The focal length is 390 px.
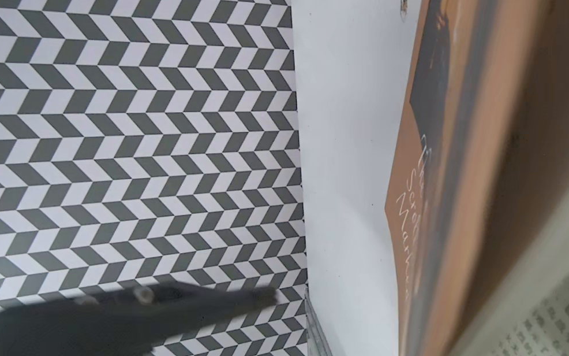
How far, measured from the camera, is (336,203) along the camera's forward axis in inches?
14.10

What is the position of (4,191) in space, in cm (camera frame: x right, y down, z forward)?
(-30.2, 1.5, 51.7)

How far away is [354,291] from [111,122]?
1.142 ft

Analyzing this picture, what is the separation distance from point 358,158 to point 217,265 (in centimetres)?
34.8

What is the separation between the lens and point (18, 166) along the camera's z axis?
0.512 meters

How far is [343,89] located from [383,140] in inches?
3.16

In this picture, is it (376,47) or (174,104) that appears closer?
(376,47)

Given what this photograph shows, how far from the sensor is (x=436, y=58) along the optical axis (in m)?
0.154

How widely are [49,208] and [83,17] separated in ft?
0.689

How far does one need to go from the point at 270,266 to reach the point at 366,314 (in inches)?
11.92

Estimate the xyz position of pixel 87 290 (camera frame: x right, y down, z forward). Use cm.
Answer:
(-24.0, 13.5, 55.9)

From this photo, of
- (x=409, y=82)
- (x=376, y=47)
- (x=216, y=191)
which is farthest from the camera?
(x=216, y=191)

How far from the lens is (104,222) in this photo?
54.0cm

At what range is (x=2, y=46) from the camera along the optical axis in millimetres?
478

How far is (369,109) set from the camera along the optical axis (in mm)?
259

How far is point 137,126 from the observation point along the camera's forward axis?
514 mm

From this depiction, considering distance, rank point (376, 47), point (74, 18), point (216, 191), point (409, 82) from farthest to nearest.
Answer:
point (216, 191), point (74, 18), point (376, 47), point (409, 82)

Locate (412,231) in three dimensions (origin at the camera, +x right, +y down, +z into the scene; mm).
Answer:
(64, 25, 182)

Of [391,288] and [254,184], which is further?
[254,184]

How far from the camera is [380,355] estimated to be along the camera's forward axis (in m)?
0.275

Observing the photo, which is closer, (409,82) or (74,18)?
(409,82)

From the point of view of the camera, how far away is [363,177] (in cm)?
28.1

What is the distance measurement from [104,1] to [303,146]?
0.257 meters
